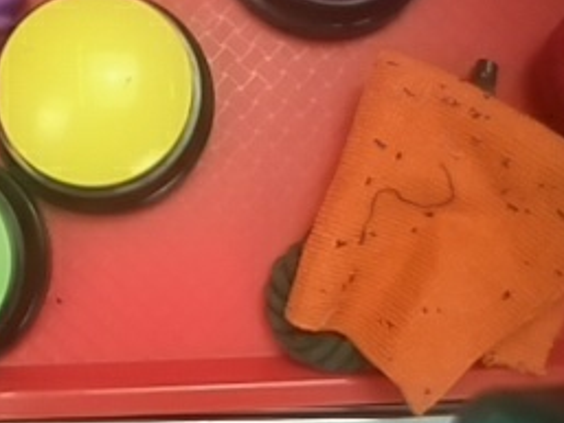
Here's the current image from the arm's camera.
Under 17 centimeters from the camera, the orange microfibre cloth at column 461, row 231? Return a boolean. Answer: False
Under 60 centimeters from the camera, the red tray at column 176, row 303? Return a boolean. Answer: True
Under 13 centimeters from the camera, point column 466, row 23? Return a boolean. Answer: False
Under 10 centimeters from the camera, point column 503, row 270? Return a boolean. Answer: False
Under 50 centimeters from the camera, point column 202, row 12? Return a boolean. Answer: True
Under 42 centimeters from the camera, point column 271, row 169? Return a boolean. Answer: True
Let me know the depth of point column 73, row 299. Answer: Maybe 29.4 centimeters.
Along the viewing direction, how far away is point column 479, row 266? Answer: The depth is 28.4 centimeters.
